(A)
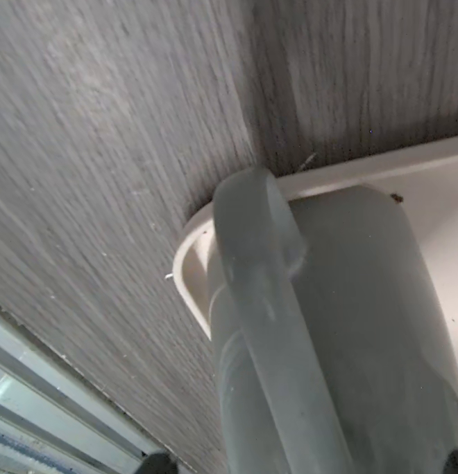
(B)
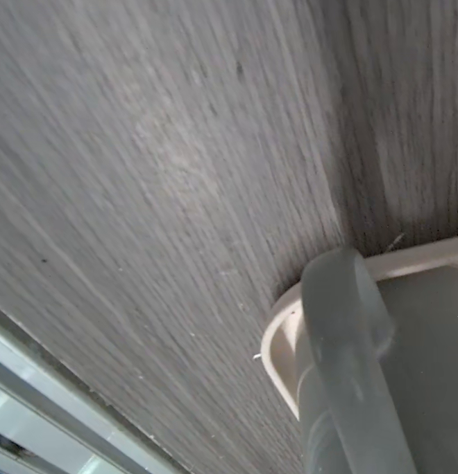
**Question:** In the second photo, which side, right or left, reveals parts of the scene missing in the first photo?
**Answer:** Left

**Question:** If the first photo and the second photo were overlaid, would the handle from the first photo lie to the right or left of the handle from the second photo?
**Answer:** Left

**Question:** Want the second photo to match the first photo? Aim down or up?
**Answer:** Down

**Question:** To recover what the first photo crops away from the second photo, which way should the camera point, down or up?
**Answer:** Up

